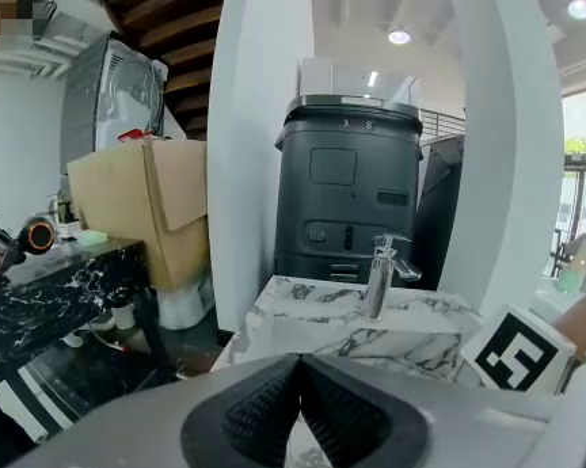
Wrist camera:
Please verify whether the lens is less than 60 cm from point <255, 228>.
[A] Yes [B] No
B
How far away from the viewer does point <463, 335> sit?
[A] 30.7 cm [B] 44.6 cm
A
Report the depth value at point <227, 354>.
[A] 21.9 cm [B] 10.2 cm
A
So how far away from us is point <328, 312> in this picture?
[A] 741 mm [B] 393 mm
B
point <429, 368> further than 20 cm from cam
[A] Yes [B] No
A
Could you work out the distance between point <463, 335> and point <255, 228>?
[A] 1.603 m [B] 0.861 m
B
